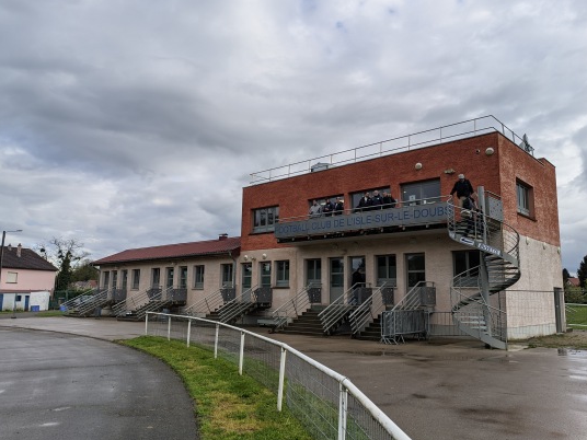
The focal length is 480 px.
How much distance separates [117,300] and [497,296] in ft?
96.5

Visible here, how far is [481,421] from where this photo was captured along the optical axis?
21.2 ft

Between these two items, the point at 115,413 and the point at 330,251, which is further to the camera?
the point at 330,251

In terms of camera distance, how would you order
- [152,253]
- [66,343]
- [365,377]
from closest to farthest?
[365,377] → [66,343] → [152,253]

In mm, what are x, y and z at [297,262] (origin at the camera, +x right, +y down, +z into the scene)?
(218, 2285, 25788)

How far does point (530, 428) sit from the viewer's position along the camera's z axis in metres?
6.16

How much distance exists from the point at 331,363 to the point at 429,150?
12589mm

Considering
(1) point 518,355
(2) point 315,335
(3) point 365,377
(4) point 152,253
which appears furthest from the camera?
(4) point 152,253

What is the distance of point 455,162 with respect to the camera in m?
20.3

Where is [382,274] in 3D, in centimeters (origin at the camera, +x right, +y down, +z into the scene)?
(416, 253, 2207)

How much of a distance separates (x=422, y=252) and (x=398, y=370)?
10280 millimetres

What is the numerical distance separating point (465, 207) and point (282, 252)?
39.9 ft

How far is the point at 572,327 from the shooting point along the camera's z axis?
24.8 m

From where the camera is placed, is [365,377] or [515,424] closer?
[515,424]

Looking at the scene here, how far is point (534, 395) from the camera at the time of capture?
8.23 meters

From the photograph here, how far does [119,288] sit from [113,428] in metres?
35.4

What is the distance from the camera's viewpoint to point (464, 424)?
635 cm

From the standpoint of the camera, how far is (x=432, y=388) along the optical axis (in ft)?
29.2

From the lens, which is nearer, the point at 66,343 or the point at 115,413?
the point at 115,413

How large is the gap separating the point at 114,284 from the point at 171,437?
37.7 metres

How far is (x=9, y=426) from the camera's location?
20.4 feet

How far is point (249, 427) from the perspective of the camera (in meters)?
5.81

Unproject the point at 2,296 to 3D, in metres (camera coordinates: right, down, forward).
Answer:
(-25.93, 6.81, 43.34)
